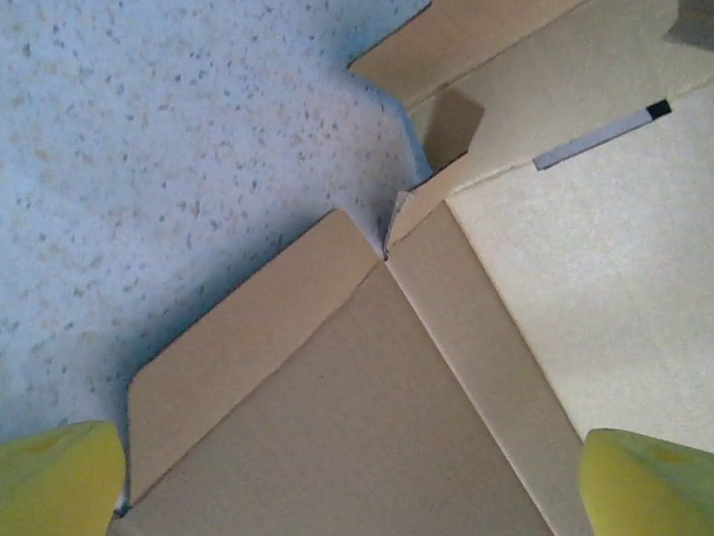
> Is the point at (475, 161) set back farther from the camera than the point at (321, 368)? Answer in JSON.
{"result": true}
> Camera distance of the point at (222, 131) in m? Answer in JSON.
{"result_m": 0.201}
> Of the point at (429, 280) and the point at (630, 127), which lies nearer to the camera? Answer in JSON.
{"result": "point at (630, 127)"}
